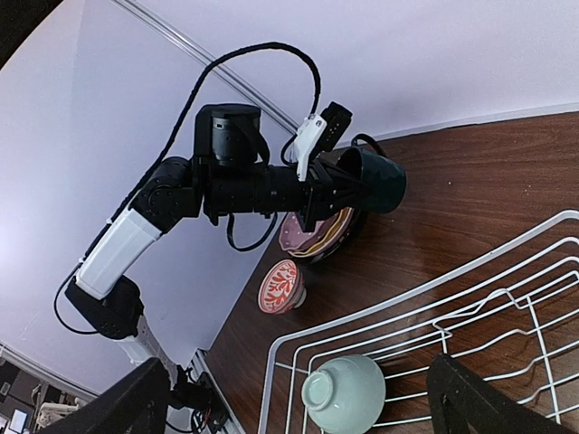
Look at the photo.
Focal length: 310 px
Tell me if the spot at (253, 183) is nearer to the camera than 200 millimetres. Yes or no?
no
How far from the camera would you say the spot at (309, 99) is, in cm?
76.6
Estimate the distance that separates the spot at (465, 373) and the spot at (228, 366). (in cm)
69.7
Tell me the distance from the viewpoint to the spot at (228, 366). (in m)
0.660
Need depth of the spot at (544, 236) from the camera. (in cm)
28.9
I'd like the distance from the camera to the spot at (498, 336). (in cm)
27.6
